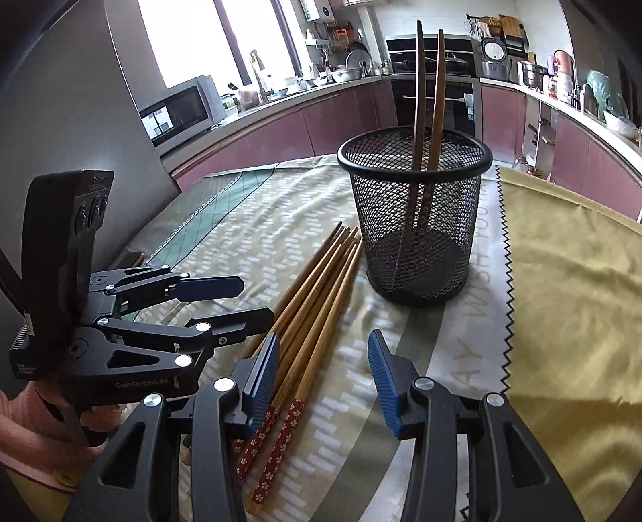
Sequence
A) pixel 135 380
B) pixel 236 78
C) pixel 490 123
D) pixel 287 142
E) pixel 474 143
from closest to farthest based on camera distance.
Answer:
pixel 135 380 → pixel 474 143 → pixel 287 142 → pixel 236 78 → pixel 490 123

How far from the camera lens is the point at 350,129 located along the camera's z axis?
142.6 cm

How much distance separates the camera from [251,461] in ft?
0.359

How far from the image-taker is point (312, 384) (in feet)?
0.457

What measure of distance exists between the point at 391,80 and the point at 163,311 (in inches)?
95.22

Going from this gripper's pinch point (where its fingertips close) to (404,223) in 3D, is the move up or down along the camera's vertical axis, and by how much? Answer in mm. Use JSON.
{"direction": "up", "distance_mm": 64}

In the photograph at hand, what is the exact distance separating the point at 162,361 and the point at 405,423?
9.9 centimetres

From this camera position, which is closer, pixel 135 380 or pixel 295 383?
pixel 135 380

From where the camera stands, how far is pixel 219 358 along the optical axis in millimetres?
168

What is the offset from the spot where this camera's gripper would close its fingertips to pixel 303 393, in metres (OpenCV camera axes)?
(-0.012, 0.031, 0.004)

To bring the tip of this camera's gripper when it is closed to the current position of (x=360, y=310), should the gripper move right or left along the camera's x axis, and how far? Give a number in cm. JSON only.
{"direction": "right", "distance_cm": 2.5}

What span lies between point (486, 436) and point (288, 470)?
0.105m

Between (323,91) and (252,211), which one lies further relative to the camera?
(323,91)

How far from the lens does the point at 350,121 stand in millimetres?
1414

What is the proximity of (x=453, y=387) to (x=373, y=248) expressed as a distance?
3.77 inches

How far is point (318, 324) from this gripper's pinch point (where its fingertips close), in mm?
35

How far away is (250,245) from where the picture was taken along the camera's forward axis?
0.839 feet

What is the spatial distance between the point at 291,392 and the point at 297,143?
1136 mm

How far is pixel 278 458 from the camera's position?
109 millimetres

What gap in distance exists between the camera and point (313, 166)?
1.162 ft

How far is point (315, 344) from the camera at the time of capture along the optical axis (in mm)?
157

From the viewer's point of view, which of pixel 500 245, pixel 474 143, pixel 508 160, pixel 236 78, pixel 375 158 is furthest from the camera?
pixel 508 160

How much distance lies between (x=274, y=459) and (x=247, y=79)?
80.53 inches

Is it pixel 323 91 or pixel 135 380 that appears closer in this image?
pixel 135 380

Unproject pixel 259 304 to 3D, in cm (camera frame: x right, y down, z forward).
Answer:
(-5.1, 2.1, 19.6)

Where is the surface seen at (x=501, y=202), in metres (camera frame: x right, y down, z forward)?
(0.194, -0.082, 0.205)

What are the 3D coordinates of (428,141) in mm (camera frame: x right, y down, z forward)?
(69, -89, 132)
